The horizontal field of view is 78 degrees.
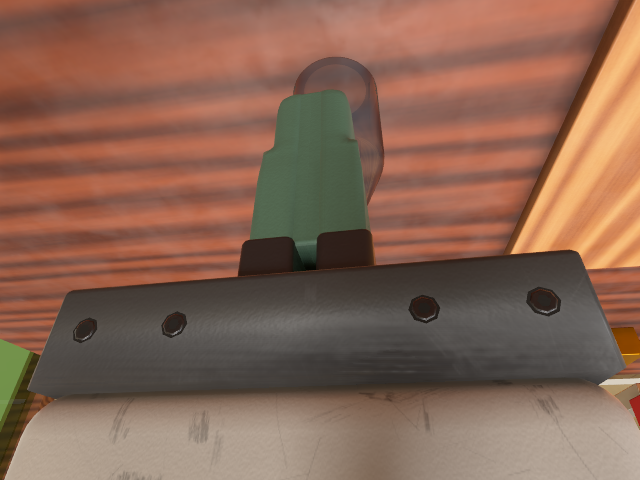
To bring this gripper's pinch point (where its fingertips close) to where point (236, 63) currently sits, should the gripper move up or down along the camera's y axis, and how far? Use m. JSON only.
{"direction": "up", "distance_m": 0.099}

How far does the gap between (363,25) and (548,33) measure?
0.421 feet

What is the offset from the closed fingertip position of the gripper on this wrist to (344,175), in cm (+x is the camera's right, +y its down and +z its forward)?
(0.5, 1.7, -3.7)

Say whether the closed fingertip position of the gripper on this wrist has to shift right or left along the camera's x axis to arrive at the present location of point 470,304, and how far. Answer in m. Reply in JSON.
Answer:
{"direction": "right", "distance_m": 0.023}

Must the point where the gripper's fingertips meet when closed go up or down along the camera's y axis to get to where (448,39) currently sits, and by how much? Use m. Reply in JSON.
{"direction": "up", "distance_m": 0.109}

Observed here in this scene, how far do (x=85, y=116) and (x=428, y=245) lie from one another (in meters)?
0.39

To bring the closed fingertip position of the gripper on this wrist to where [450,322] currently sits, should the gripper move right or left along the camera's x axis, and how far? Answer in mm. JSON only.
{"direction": "right", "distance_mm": 19}

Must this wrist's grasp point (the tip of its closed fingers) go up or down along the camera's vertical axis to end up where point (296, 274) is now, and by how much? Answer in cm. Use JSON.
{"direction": "down", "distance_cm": 3.8}

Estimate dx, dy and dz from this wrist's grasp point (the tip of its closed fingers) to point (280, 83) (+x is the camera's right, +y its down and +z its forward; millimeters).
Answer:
(-32, -90, 179)

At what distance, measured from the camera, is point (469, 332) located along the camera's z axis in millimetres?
59

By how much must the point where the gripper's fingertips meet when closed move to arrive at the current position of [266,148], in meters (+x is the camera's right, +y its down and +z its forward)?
(-0.050, -0.052, 0.235)

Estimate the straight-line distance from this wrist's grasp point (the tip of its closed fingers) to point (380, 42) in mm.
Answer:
190

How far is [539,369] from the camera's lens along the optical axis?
5.5 centimetres

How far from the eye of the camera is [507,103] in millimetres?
319

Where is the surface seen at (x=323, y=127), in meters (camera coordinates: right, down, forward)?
(0.001, -0.029, 0.101)

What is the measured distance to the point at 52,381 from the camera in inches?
2.67

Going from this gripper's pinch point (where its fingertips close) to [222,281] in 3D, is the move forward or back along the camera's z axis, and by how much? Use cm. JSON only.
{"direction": "back", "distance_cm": 5.4}

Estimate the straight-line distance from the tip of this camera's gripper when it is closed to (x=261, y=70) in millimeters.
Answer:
200

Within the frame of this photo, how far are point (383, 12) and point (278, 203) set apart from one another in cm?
22.9

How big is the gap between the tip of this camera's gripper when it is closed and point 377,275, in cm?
7.1
